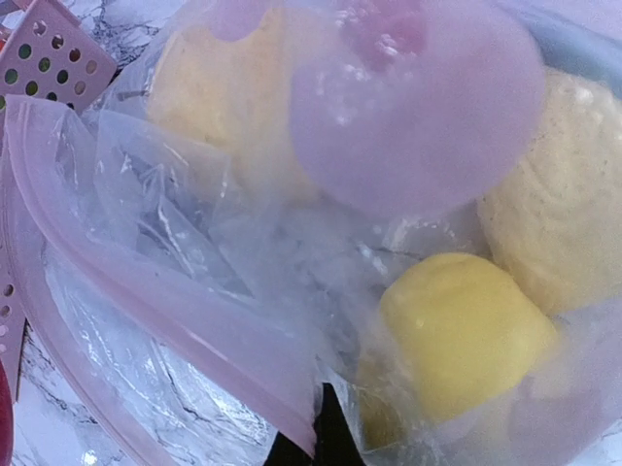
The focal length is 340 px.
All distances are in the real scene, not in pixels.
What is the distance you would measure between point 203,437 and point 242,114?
15.9 centimetres

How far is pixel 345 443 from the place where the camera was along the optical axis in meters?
0.06

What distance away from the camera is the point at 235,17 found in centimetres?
16.6

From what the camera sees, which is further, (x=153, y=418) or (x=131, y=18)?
(x=131, y=18)

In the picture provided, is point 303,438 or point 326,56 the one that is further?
point 326,56

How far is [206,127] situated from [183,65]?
1.89 inches

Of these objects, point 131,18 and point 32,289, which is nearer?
point 32,289

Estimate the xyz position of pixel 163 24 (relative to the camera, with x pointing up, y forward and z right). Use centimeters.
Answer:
(14.0, 18.4, -9.5)

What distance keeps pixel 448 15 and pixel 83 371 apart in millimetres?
287

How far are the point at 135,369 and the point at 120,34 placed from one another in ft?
0.75

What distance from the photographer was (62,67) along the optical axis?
13.9 cm

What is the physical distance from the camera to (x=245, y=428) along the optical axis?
0.13m

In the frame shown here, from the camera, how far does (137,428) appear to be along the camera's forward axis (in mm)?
144

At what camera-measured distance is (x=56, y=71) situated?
0.14 m

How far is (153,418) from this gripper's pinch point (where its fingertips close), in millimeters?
106

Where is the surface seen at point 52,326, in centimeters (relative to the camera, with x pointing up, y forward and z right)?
(-6.1, 16.4, -15.8)

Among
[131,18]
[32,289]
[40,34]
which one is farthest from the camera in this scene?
[131,18]

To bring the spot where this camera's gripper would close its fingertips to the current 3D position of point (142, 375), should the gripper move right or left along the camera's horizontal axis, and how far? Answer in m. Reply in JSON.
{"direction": "left", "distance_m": 0.085}

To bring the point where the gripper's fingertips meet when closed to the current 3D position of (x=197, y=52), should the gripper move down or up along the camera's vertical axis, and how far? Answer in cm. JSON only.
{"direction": "up", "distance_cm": 15.1}

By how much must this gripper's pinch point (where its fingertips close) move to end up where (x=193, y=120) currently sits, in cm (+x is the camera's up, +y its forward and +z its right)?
(10.6, 6.0, -5.7)

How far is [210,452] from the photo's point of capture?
0.14 metres

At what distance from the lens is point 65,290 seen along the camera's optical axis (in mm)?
167

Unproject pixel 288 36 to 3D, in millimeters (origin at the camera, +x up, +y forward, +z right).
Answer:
(104, 159, -8)

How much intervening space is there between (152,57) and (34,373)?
227mm

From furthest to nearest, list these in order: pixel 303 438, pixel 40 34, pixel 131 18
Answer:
1. pixel 131 18
2. pixel 40 34
3. pixel 303 438

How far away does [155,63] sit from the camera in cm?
17.3

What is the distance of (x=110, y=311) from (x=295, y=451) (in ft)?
0.47
